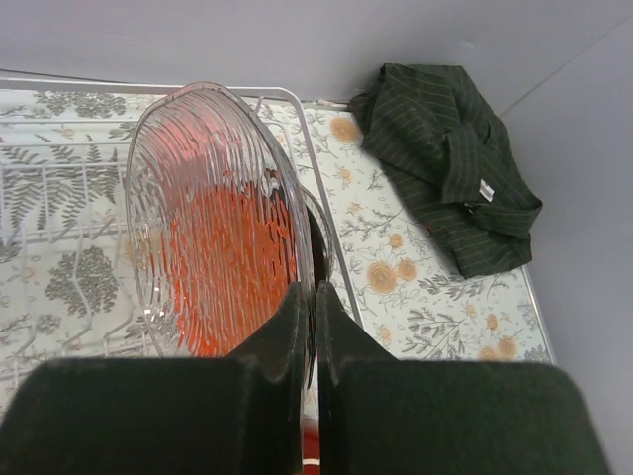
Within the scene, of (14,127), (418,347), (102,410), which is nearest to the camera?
(102,410)

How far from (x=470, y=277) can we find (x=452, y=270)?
0.028m

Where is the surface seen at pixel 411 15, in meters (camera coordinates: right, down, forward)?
(0.108, -0.257, 0.436)

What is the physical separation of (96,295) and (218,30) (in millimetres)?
289

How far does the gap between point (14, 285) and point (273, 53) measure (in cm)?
34.8

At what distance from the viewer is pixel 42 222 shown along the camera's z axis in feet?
1.133

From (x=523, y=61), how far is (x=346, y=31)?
0.906 ft

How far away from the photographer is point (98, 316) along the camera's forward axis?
1.116 feet

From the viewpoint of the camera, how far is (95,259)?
35.3 centimetres

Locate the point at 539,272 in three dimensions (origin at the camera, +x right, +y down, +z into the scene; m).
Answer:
(0.339, 0.047, 0.587)

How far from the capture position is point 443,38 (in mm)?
479

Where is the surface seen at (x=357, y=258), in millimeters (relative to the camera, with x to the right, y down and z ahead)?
(49, 20, 465)

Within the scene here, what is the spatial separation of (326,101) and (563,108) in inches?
13.49

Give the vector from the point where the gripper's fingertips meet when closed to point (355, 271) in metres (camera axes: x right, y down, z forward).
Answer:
(0.047, 0.016, 0.309)

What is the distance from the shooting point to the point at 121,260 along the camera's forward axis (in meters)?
0.361

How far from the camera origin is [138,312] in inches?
13.92

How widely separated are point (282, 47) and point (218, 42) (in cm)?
7.3

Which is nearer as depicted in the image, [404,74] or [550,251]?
[404,74]

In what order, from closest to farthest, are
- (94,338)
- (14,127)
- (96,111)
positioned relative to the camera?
(94,338) → (14,127) → (96,111)

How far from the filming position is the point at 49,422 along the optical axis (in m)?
0.031

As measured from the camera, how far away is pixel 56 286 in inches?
13.18

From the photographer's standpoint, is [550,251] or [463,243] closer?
[463,243]

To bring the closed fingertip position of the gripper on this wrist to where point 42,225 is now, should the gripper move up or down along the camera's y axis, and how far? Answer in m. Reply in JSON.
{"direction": "up", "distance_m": 0.034}

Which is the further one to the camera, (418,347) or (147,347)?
(418,347)

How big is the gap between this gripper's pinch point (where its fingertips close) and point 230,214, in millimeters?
62

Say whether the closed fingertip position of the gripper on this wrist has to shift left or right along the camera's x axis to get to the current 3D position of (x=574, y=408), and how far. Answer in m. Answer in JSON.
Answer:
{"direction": "right", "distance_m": 0.023}

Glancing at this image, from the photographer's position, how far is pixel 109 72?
417 millimetres
